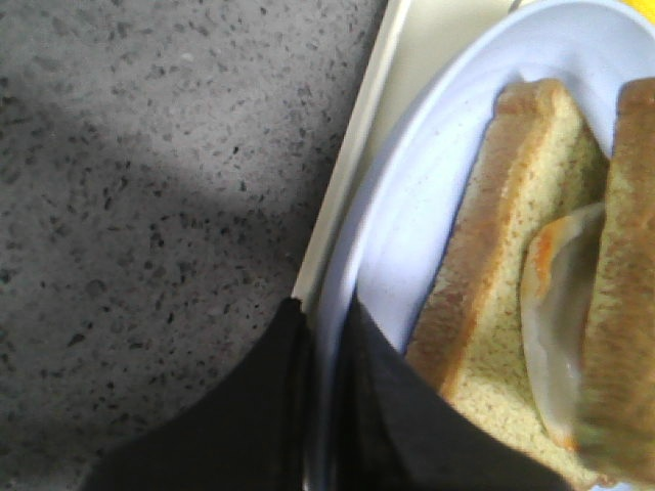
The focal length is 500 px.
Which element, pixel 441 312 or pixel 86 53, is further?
pixel 441 312

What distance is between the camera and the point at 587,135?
0.167 metres

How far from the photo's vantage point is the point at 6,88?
10.8 centimetres

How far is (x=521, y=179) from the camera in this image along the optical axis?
0.155 m

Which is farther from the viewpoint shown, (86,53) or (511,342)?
(511,342)

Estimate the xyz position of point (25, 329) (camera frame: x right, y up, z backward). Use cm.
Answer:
(-6.7, -2.4, -11.2)

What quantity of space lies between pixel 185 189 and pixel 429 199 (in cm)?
7.5

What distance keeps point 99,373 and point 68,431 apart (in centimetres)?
1.4

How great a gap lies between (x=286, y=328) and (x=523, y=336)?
91 millimetres

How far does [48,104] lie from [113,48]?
0.067ft

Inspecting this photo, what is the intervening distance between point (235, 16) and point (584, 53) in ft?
0.390

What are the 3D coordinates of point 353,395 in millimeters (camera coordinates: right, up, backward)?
(5, -31, -90)

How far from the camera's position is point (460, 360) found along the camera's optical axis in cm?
14.7

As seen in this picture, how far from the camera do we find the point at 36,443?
0.114m

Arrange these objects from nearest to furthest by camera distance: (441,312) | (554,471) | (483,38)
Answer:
(554,471) < (483,38) < (441,312)

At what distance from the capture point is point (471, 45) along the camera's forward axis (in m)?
0.131

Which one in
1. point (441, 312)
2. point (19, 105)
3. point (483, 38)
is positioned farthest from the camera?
point (441, 312)

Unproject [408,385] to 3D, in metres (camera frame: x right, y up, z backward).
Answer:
(0.013, -0.027, -0.085)

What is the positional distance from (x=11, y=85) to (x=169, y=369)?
0.252ft

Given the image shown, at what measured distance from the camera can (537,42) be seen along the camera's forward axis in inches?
6.43

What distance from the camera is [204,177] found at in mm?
136

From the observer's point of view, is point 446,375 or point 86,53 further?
point 446,375

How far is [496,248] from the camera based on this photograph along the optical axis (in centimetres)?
15.2
